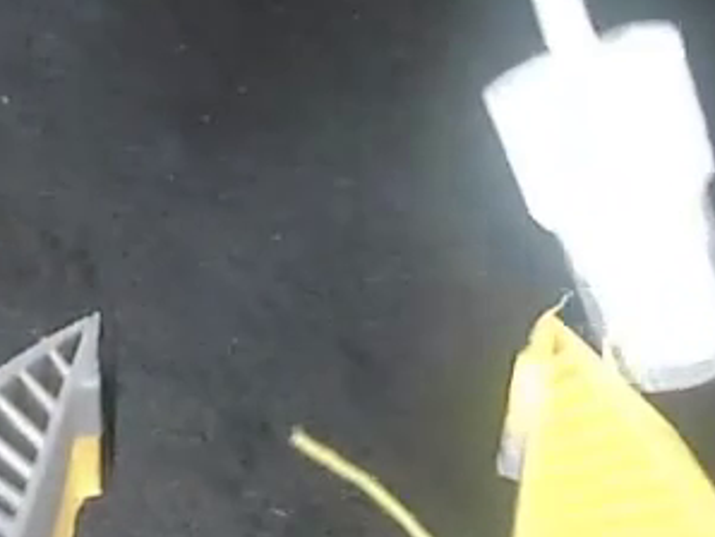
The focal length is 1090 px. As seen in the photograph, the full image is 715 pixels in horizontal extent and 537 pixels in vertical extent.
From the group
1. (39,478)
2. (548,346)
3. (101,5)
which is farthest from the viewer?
(101,5)

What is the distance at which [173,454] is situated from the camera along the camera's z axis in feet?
0.545

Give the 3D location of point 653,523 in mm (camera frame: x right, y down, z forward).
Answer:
(25, 22, 99)

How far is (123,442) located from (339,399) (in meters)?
0.034

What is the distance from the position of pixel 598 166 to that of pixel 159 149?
6.0 centimetres

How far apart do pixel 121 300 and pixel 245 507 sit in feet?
0.122

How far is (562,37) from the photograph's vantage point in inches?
5.74

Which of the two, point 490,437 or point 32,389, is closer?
point 32,389

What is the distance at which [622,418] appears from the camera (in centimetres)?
11.4

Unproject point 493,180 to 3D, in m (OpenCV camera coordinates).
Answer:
(0.018, -0.012, 0.152)

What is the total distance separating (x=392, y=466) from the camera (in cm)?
16.5

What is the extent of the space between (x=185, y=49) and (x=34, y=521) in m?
0.074

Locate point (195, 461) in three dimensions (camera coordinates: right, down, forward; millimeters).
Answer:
(-25, 29, 166)

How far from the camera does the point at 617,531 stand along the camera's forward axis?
0.323 feet

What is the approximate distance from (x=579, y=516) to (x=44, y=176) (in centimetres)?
9.2

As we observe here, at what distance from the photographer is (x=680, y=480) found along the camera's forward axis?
0.104 m

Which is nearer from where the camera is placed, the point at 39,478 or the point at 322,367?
the point at 39,478

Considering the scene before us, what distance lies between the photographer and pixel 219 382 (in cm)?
16.2

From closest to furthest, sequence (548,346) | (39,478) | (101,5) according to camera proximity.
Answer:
(39,478), (548,346), (101,5)

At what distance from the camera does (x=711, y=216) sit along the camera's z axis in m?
0.152

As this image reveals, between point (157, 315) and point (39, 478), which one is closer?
point (39, 478)

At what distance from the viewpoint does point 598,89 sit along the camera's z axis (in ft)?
0.479
